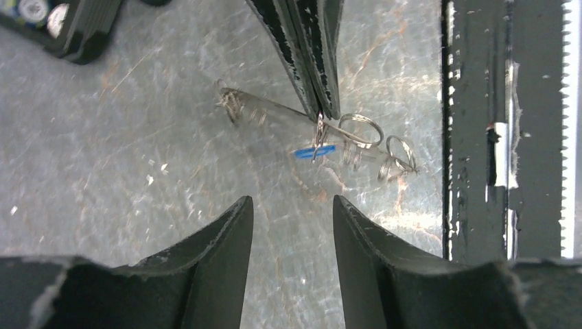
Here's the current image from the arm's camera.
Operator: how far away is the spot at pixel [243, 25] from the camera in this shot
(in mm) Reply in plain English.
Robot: The camera is 347 millimetres from the spot at pixel [243, 25].
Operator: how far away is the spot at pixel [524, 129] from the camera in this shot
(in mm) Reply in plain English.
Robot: The camera is 316 millimetres from the spot at pixel [524, 129].
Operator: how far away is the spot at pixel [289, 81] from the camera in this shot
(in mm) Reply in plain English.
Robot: The camera is 345 millimetres from the spot at pixel [289, 81].
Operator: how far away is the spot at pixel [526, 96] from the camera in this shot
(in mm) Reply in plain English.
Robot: The camera is 314 millimetres from the spot at pixel [526, 96].
